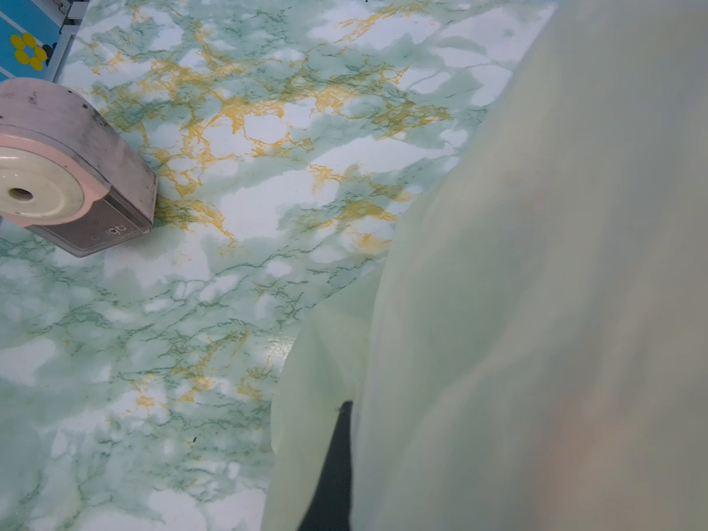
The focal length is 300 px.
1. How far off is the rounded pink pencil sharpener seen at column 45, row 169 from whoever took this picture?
15.0 cm.
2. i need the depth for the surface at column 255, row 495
19.2 cm.
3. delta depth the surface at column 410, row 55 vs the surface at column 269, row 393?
4.0 cm.
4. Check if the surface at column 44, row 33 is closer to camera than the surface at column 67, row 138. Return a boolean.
False
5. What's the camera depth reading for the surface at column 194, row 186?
23.4 cm.
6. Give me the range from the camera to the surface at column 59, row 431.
20.7 cm.
